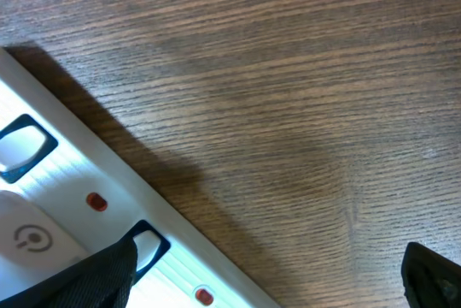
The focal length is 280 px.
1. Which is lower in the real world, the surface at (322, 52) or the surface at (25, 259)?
the surface at (322, 52)
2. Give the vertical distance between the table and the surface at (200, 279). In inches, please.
0.8 inches
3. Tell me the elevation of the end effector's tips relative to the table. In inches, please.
1.2 inches
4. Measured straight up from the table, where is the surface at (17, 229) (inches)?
1.8 inches
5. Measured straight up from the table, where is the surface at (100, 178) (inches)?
0.8 inches
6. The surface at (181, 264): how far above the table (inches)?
0.8 inches
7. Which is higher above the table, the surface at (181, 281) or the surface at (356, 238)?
the surface at (181, 281)
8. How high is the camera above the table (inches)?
4.6 inches
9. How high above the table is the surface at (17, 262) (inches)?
2.1 inches
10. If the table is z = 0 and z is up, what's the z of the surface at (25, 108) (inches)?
0.8 inches
